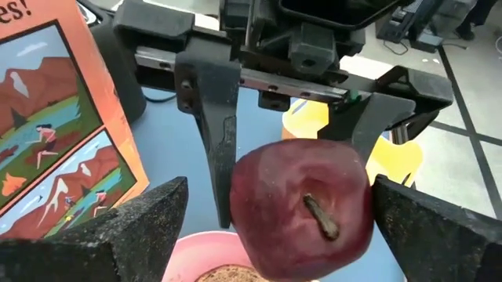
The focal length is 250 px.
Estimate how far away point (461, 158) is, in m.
1.609
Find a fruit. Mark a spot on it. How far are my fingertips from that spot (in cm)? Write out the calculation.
Where the fingertips would meet: at (276, 185), depth ≈ 10.9 cm
Fruit: at (302, 214), depth ≈ 8.9 cm
Ahead = object depth - fingertip depth = 8.9 - 10.9 = -2.0 cm
Right of the fingertips ≈ 0.7 cm
Down from the fingertips ≈ 0.7 cm
Straight-line distance = sqrt(ahead^2 + right^2 + down^2) = sqrt((-2.0)^2 + 0.7^2 + 0.7^2) = 2.2 cm
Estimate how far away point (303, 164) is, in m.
0.092
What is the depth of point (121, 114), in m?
0.267
